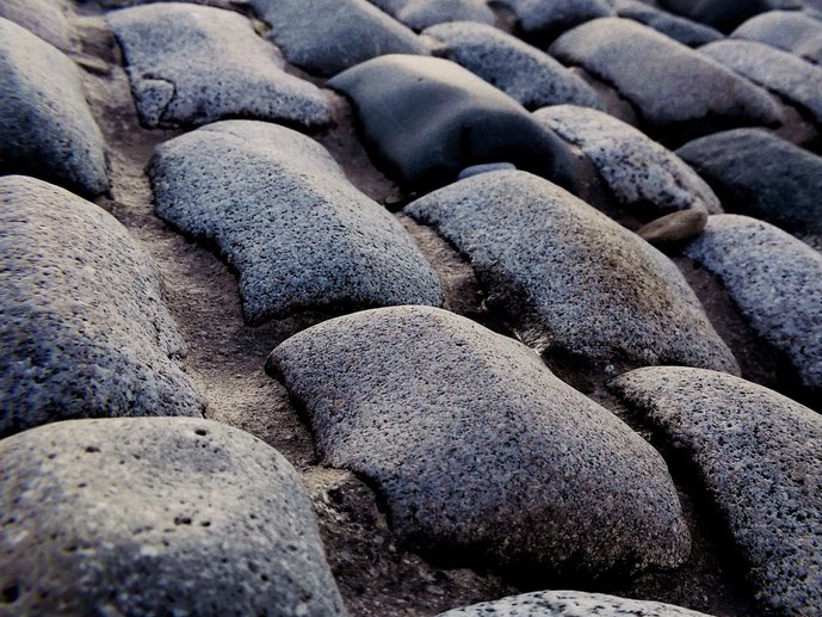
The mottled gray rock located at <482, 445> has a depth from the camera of 18.4 inches.
